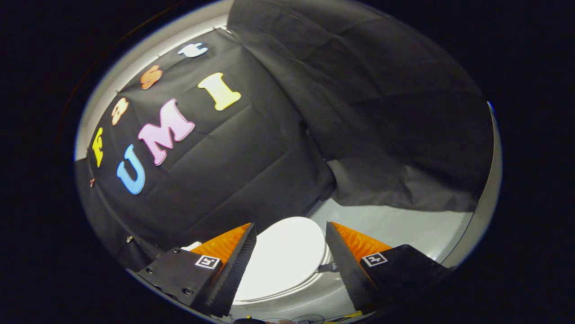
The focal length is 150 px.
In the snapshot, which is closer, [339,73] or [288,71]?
[339,73]

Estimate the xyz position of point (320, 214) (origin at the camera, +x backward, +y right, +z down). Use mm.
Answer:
(-961, 197, 370)

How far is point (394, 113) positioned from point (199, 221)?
1.206m

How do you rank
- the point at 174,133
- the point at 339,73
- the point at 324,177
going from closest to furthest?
the point at 339,73
the point at 174,133
the point at 324,177

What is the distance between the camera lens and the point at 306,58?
1.711 ft

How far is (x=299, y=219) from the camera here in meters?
0.472

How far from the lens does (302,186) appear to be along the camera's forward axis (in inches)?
36.38

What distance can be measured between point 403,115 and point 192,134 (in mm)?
1009

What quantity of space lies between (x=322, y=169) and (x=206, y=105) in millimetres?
865

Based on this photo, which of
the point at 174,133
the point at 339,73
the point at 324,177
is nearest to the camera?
the point at 339,73

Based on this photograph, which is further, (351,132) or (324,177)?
(324,177)

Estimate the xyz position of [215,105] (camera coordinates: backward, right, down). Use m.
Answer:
(-0.662, -0.423, -0.399)

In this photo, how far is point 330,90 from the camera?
1.946 ft

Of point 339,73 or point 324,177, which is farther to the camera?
point 324,177

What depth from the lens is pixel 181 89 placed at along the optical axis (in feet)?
1.889

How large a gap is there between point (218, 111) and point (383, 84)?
802 mm

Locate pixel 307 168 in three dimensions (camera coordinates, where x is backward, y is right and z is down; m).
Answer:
(-0.912, 0.093, -0.001)

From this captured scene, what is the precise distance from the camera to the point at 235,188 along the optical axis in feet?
2.535

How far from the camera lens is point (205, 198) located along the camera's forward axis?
28.47 inches

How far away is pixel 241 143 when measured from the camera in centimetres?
74.5

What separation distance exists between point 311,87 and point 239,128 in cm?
45.3

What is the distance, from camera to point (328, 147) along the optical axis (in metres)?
0.870

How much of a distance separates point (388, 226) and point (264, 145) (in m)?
0.836
